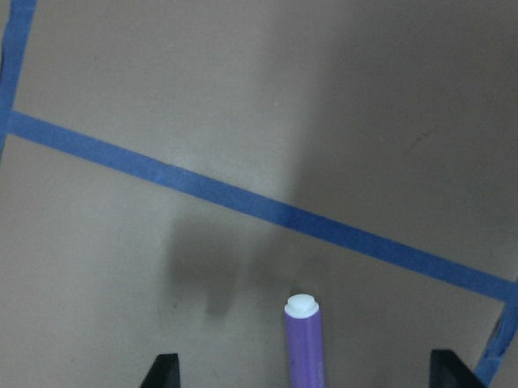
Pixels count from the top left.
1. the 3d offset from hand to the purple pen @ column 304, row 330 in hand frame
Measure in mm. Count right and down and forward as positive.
(2, -5, 17)
